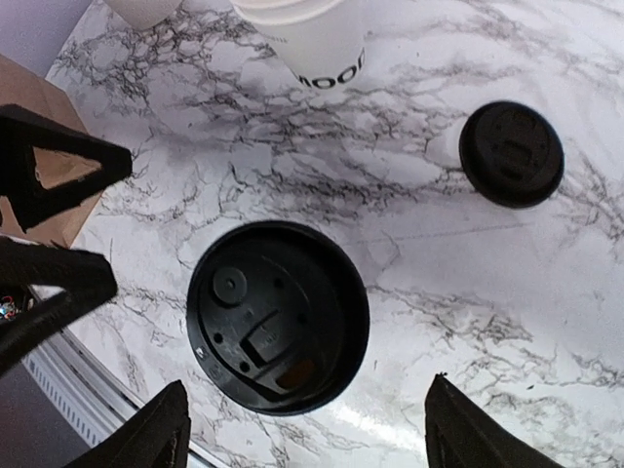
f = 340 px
Q1. For a person standing opposite the camera and facing it, which side of the top cup at (315, 34) is the black lid at (510, 148) on from their point of view, left or right?
A1. left

Q2. Suppose the picture is rotated 360 degrees. Which side of the gripper would the black lid at (510, 148) then be on, right or left?
A2. right

